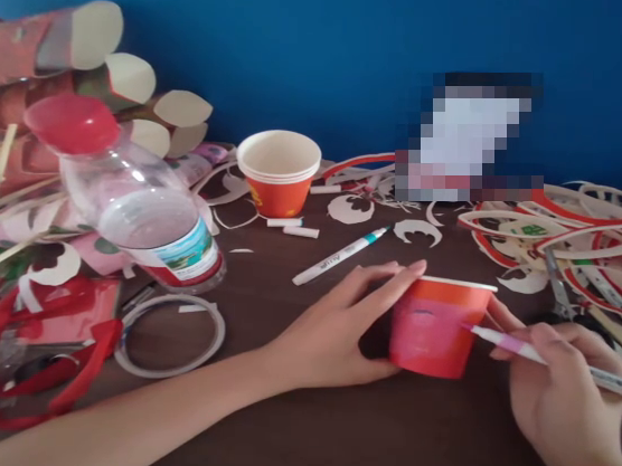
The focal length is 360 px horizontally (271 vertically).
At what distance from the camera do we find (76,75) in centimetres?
27.0

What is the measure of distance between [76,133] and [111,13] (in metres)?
0.22

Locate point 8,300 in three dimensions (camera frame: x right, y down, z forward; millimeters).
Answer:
(-256, 75, 286)

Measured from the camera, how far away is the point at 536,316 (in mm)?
327

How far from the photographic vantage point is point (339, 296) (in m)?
0.27

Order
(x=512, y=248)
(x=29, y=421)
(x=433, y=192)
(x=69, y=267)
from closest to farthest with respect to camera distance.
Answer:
(x=29, y=421) < (x=69, y=267) < (x=512, y=248) < (x=433, y=192)

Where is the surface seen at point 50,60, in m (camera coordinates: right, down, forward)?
(-0.177, -0.156, 0.237)

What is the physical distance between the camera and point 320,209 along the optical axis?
1.288 ft

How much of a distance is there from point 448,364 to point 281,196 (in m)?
0.23

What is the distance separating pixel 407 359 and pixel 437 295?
6.4cm

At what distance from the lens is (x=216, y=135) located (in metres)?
0.40

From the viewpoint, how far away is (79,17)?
0.794ft

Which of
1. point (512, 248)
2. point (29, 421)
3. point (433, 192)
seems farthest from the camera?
point (433, 192)

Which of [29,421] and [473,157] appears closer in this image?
[29,421]

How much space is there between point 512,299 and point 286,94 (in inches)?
13.75

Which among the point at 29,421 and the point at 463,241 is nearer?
the point at 29,421

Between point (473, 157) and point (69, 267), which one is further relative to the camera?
point (473, 157)

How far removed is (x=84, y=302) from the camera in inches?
12.28

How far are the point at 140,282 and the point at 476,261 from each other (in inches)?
12.62

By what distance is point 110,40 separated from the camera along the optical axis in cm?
27.3

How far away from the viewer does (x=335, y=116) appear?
0.39 m

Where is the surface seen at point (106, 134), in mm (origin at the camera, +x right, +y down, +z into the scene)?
(-90, -57, 153)

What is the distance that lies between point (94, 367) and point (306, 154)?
10.57 inches
